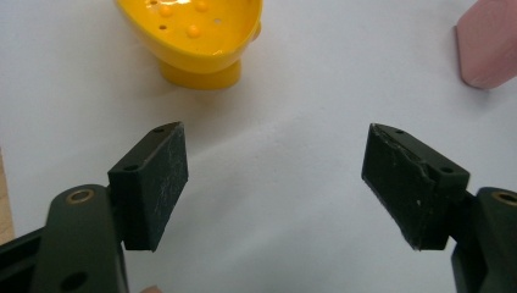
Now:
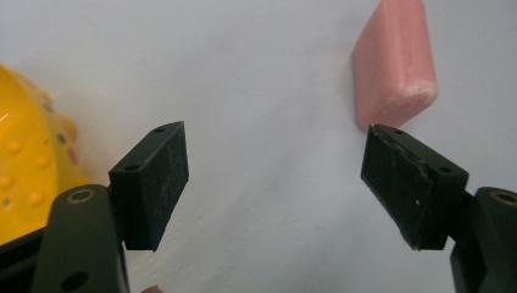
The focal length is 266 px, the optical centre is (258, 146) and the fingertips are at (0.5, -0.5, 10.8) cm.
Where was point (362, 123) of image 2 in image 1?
[468, 78]
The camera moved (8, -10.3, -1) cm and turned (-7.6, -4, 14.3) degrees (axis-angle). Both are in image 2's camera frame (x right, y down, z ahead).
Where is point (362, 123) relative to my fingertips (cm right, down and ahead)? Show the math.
Match in image 1: (468, 78)
Lens distortion: small
Without the rotation = (468, 78) rotated by (7.6, 4, -14.3) degrees = (483, -26)
Disparity in y = -26 - 123 = -149 px
Pixels from centre = -26 - 146 = -172 px
Depth = (focal length * move down - pixels from centre * move ahead) / disparity = (266 * (-10.3) - (-172) * (-1)) / (-149) = (-2739.8 - 172) / (-149) = -2911.8 / (-149) = 19.5 cm
Right of the camera = (x - centre x) * depth / focal length = (362 - 258) * 19.5 / 266 = 7.6 cm
Down from the camera = (y - centre y) * depth / focal length = (123 - 146) * 19.5 / 266 = -1.7 cm
Offset = (right, down, depth) - fingertips = (7.6, -1.7, 19.5) - (0.5, -0.5, 10.8) = (7.1, -1.2, 8.7) cm
Would closing now pinch that exact spot? no
